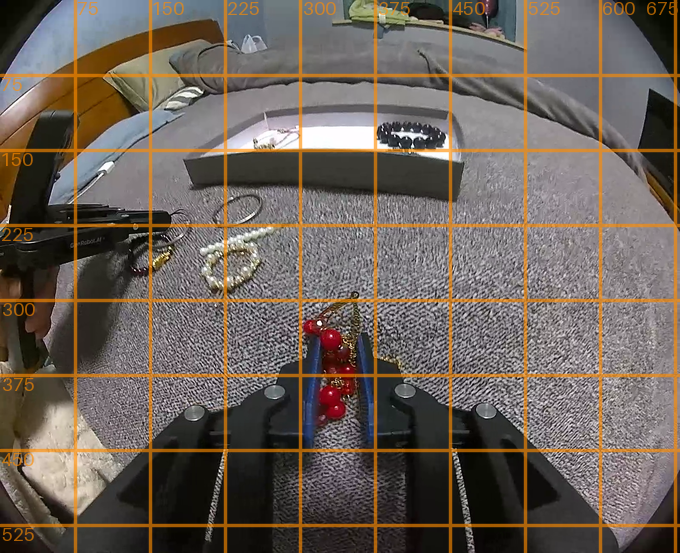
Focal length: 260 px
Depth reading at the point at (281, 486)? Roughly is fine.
Approx. 9 cm
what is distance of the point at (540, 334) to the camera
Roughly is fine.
Approx. 11 cm
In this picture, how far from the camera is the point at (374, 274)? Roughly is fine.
Approx. 14 cm
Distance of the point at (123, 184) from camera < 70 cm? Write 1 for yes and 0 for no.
1
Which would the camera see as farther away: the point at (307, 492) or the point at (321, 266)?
The point at (321, 266)
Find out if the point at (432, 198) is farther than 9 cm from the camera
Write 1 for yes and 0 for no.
1
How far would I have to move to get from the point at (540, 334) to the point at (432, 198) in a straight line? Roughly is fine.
Approx. 13 cm
